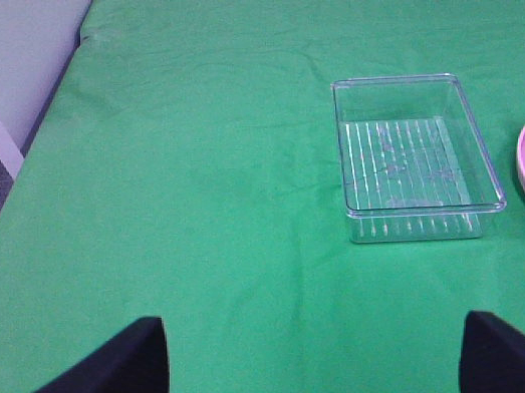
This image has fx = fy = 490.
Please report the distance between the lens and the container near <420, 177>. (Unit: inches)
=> About 19.6 inches from the camera.
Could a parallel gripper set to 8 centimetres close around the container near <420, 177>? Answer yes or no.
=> no
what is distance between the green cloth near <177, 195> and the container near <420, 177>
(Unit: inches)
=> Close to 9.6 inches.
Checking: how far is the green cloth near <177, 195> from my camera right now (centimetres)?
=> 49.1 centimetres from the camera.
